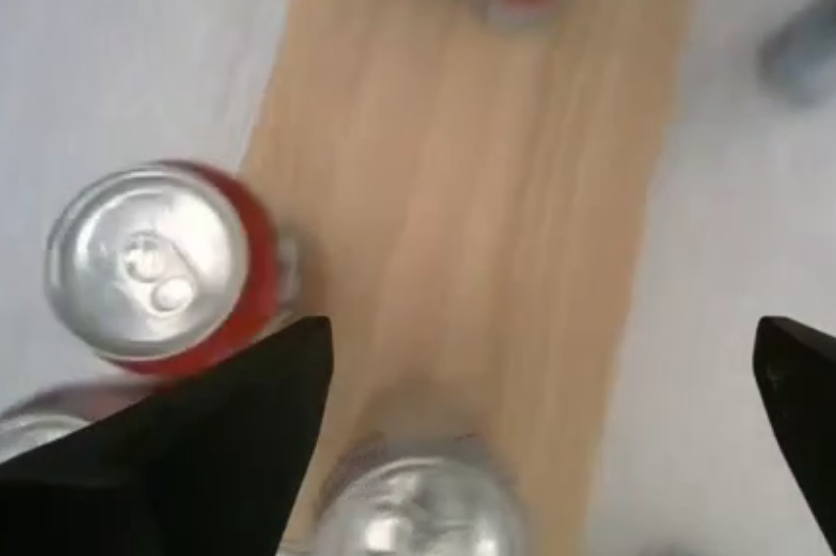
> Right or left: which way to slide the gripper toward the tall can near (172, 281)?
left
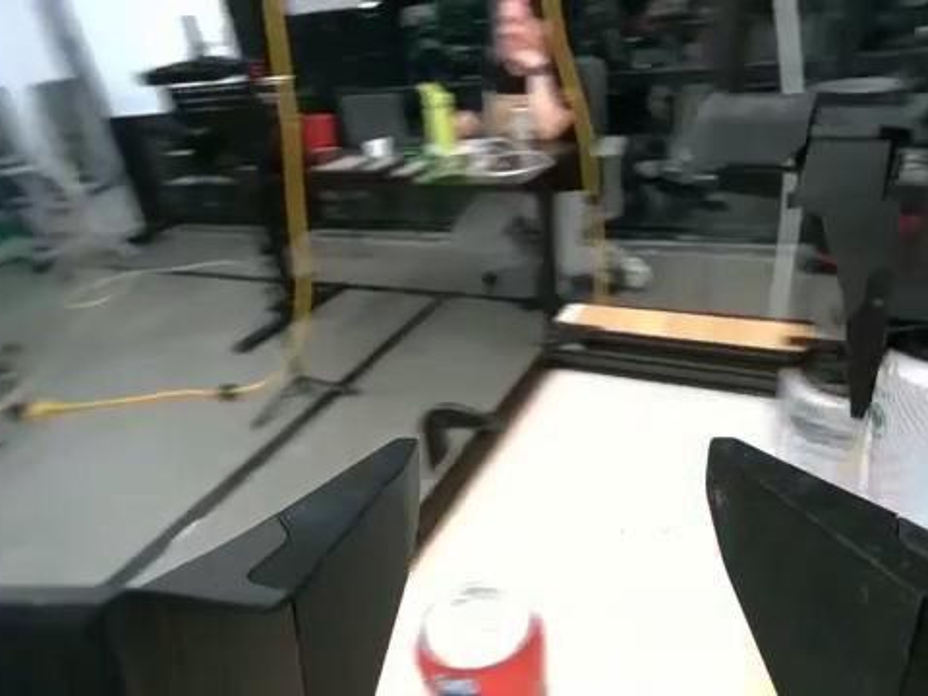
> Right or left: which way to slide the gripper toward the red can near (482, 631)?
left
